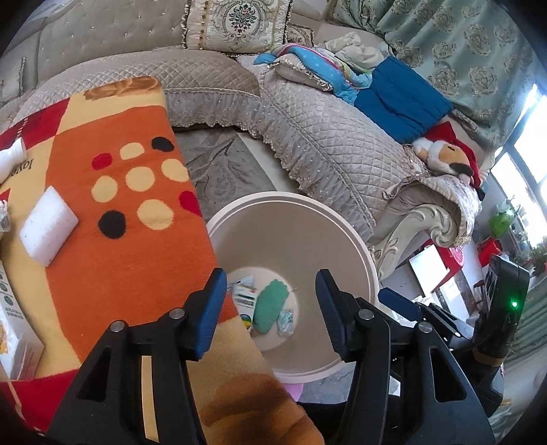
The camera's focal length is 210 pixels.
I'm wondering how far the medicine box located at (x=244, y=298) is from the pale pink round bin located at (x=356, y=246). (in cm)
About 24.4 cm
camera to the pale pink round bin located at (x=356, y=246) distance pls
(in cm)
About 31.4 cm
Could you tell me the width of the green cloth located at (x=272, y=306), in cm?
About 5.8 cm
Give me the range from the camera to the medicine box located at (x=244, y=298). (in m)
About 0.416 m
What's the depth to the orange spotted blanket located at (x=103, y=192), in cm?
About 15.8 cm
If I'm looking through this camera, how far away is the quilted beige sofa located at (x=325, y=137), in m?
About 0.682 m
